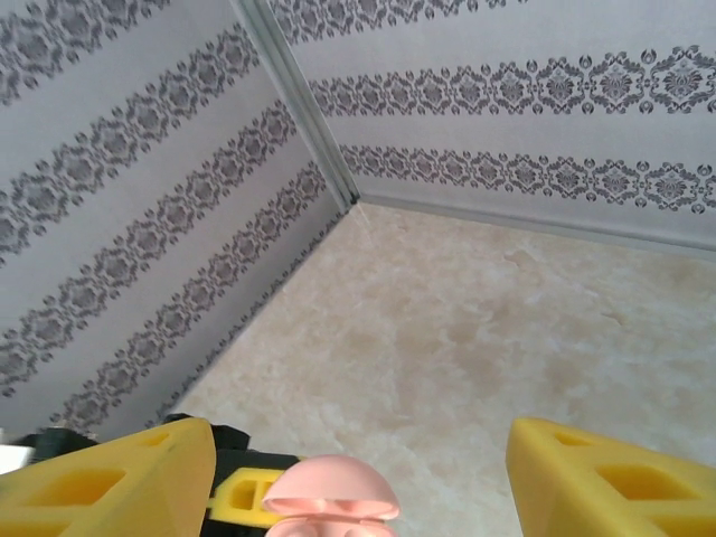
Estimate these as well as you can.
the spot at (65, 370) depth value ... 62.8 centimeters
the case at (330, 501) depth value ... 15.0 centimeters
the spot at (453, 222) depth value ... 73.6 centimeters
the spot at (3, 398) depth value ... 58.1 centimeters
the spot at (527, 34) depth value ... 49.2 centimeters
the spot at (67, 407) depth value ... 64.2 centimeters
